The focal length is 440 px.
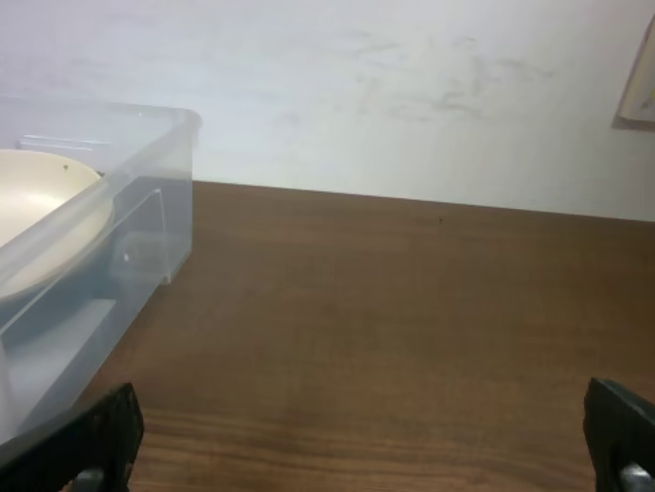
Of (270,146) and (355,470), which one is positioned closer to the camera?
(355,470)

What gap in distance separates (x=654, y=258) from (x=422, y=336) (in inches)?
13.81

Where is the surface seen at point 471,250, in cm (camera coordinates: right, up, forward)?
(16.5, -0.5, 49.9)

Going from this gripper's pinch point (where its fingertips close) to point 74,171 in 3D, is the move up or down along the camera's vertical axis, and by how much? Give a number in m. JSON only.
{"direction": "up", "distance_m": 0.101}

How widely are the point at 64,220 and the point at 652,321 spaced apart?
0.486 m

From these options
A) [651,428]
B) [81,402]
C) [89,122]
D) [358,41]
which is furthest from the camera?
[358,41]

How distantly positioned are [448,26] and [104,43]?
41.0 centimetres

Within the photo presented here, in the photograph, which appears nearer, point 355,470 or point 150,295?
point 355,470

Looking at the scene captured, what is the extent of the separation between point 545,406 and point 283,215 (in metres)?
0.353

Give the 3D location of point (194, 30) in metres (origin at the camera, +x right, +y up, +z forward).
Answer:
(-0.156, 0.254, 0.528)

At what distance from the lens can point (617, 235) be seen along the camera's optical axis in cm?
55.9

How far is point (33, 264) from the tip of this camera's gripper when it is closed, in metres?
0.192

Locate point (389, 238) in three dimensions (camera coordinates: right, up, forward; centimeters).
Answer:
(7.3, 0.9, 51.3)

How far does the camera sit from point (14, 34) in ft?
1.796

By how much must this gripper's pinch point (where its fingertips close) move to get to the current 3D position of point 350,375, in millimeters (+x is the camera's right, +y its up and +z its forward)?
(12, -61, 233)

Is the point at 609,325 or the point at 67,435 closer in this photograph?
the point at 67,435

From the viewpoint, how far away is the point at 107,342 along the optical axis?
32.6 cm

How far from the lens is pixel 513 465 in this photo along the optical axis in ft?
0.883

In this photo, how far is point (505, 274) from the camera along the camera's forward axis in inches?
18.19

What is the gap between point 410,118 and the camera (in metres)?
0.558

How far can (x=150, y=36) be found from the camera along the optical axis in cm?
53.5

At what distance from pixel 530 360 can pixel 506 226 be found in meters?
0.251

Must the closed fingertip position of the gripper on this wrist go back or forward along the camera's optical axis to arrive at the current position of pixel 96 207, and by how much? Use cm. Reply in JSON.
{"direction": "forward", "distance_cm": 16.5}

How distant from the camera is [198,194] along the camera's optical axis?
0.584 metres

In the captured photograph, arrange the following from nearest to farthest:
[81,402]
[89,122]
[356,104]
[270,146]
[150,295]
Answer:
[81,402] < [150,295] < [89,122] < [356,104] < [270,146]

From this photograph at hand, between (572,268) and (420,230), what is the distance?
6.90 inches

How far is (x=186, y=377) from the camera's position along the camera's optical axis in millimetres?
318
